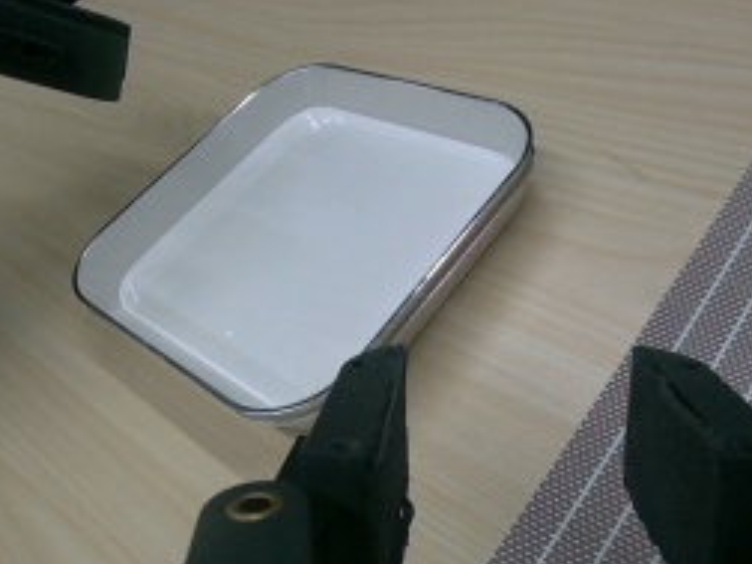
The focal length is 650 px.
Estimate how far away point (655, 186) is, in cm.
24.3
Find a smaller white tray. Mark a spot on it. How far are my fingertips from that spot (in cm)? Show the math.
Where the fingertips would meet: at (512, 392), depth: about 11.2 cm
Smaller white tray: at (284, 258), depth: about 26.2 cm
Ahead = object depth - fingertip depth = 26.2 - 11.2 = 15.0 cm
Right of the fingertips: about -8.0 cm
Down from the fingertips: about -4.5 cm
Distance = sqrt(ahead^2 + right^2 + down^2) = sqrt(15.0^2 + (-8.0)^2 + (-4.5)^2) = 17.6 cm
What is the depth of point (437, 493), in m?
0.195
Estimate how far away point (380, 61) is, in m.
0.335
